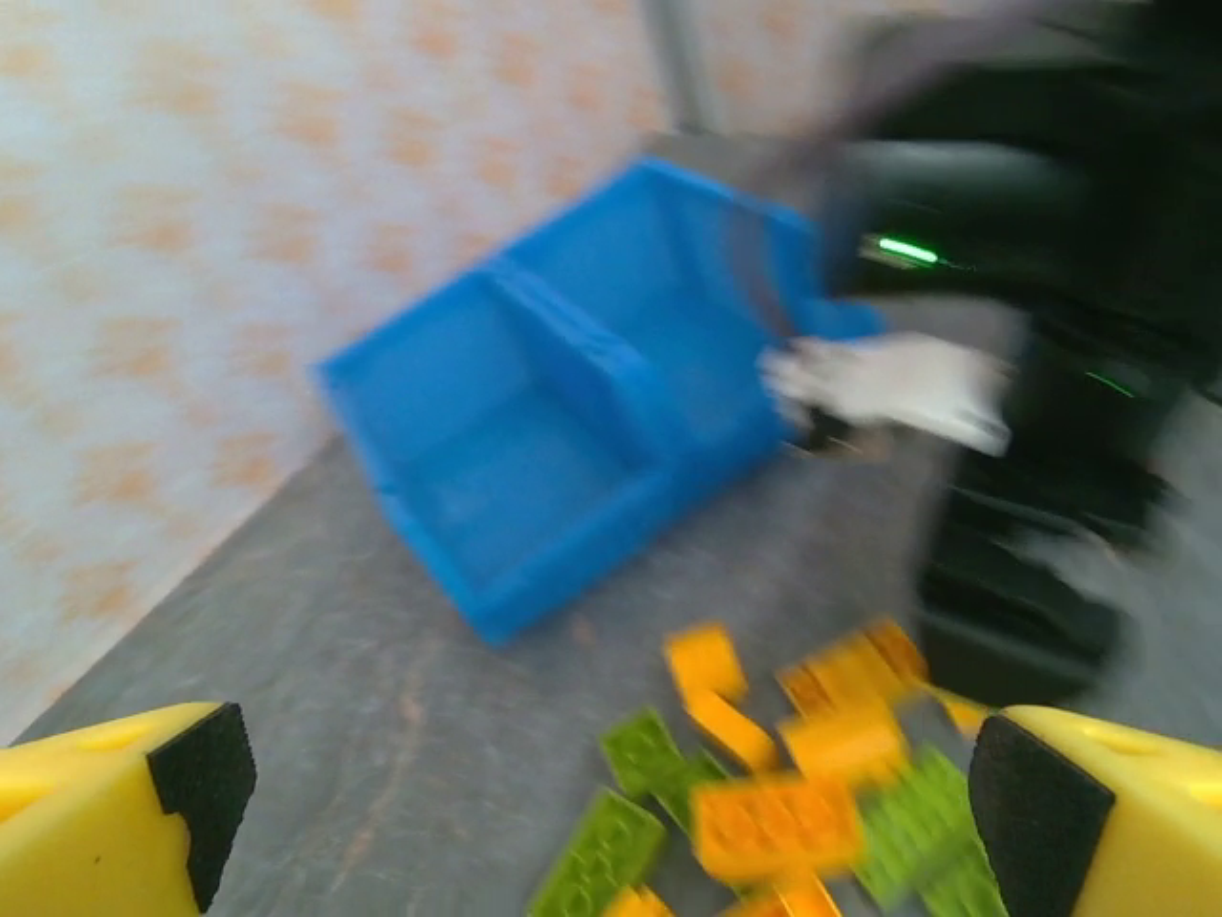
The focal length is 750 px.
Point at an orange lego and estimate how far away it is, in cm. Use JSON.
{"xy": [766, 830], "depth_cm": 30.0}
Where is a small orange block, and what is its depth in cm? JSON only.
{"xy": [701, 658], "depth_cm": 38.2}
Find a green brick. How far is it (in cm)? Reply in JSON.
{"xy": [642, 753], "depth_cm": 36.5}
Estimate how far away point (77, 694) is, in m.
0.56
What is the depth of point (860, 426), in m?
0.28
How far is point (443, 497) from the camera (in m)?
0.56
